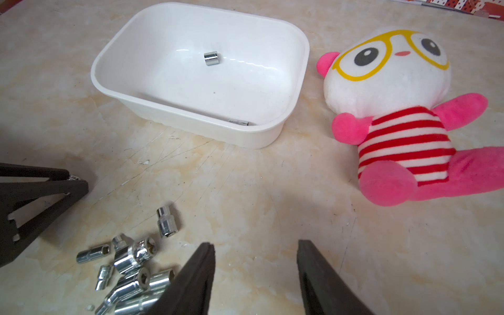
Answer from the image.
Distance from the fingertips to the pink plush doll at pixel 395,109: 180 mm.
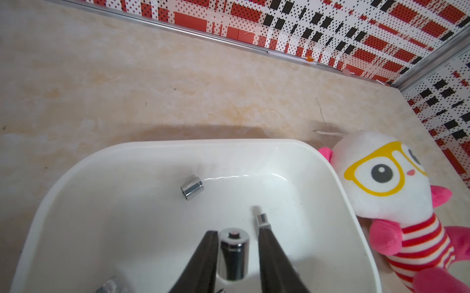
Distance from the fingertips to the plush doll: 196 mm.
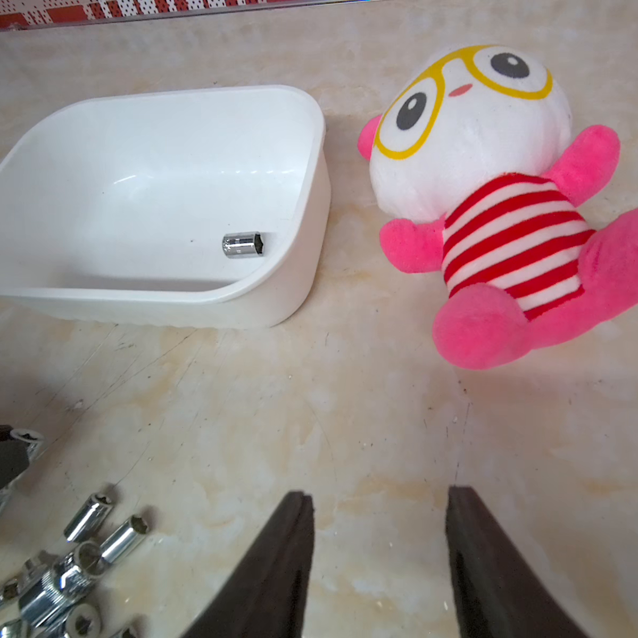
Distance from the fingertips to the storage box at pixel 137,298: 173 mm.
